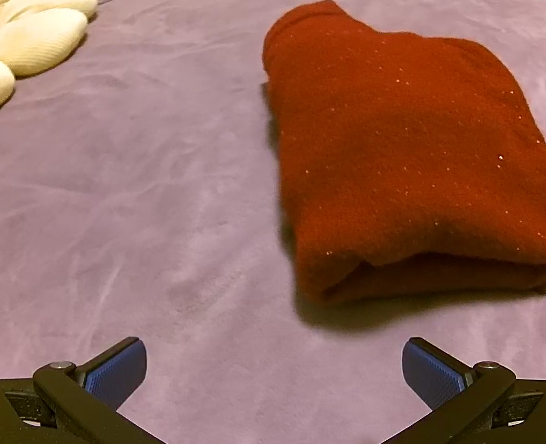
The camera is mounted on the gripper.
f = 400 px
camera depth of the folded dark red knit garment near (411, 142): 23 cm.
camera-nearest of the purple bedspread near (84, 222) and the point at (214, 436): The point at (214, 436).
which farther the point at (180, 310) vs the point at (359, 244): The point at (180, 310).
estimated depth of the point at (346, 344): 24 cm.
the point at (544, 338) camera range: 22 cm.
